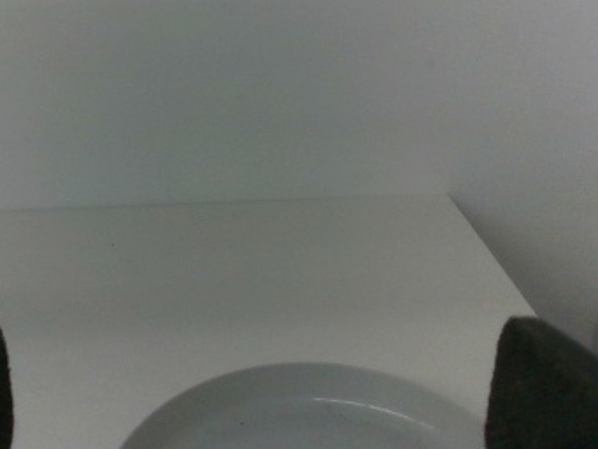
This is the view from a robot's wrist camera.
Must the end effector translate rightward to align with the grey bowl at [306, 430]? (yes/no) Yes.
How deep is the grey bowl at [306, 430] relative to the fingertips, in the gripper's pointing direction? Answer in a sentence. Depth-wise, along the approach, the grey bowl at [306, 430] lies in front of the fingers by 225 mm.
